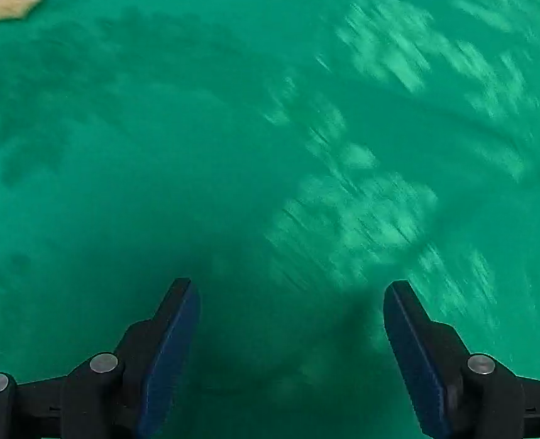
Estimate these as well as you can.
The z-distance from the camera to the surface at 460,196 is 188 mm.
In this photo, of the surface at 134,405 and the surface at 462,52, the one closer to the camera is the surface at 134,405.
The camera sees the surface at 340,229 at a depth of 175 mm.
